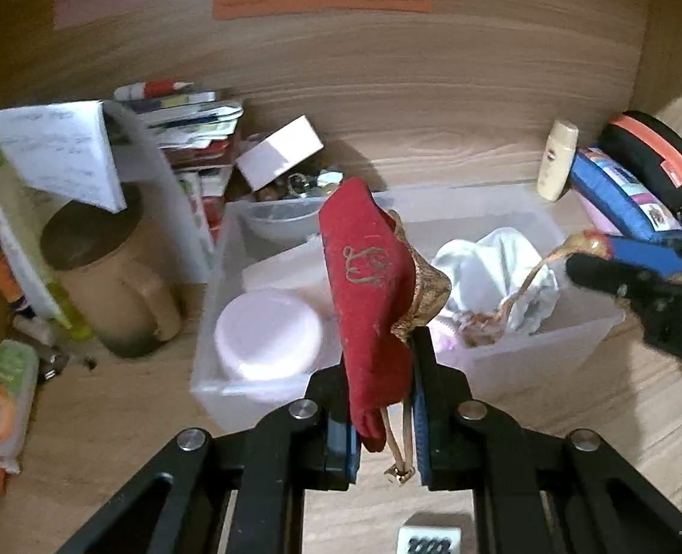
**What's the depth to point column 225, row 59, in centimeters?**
Roughly 29.0 centimeters from the viewpoint.

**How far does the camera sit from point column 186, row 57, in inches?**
Somewhere near 11.1 inches.

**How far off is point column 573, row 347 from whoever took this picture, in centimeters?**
That's 19.5 centimeters.

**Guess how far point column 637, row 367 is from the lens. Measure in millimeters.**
I'd estimate 224 millimeters.

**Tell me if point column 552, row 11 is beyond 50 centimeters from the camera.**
no

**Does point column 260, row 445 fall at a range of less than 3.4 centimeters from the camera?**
no

